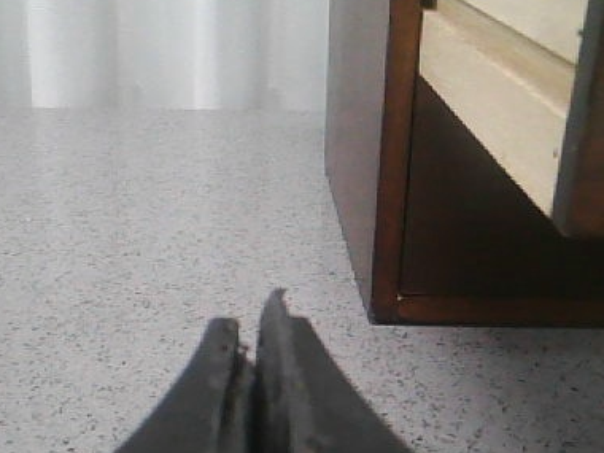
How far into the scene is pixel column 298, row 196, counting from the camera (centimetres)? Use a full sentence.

From the lens, pixel column 298, row 196 is about 52.6 cm away.

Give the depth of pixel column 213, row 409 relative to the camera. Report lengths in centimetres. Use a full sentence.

The distance between the lens and pixel column 213, row 409 is 8.6 cm.

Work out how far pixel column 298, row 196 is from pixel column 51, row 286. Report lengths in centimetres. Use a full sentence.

The segment joining pixel column 298, row 196 and pixel column 51, row 286 has a length of 19.4 cm.

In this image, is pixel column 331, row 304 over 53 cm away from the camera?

No

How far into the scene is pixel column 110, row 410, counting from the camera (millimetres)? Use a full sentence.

The distance between the lens and pixel column 110, row 410 is 288 mm.

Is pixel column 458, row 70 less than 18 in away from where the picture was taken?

Yes

